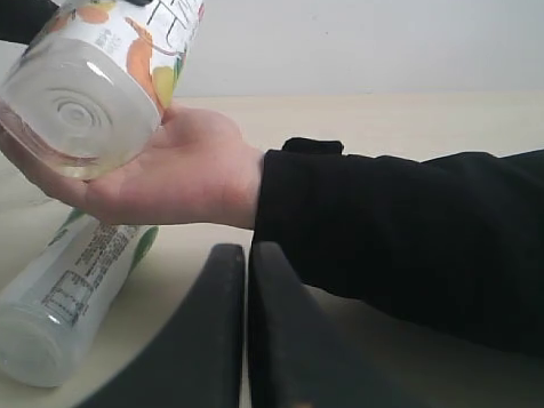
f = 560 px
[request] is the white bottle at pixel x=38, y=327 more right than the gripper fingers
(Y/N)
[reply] N
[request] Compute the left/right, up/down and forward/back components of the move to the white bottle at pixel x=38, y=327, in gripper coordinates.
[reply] left by 0.110 metres / down by 0.132 metres / forward by 0.147 metres
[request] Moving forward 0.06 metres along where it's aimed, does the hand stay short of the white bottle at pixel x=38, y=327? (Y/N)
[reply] Y
